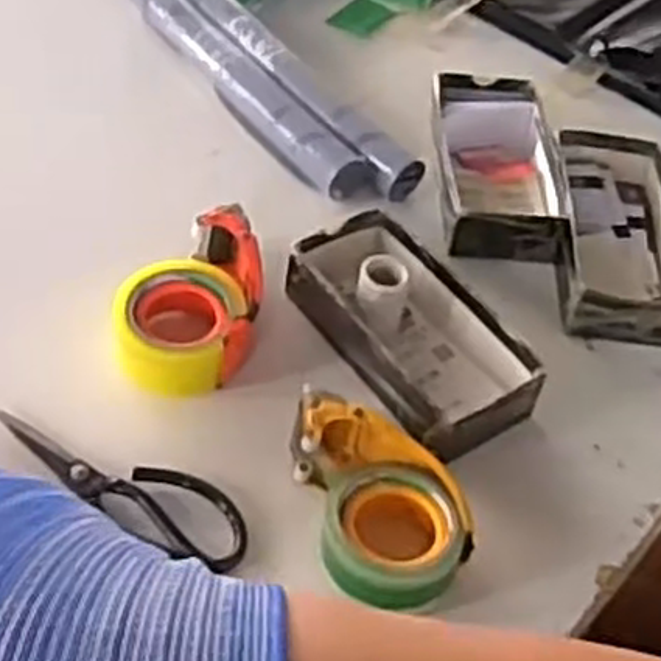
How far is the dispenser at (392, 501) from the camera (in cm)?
76.7
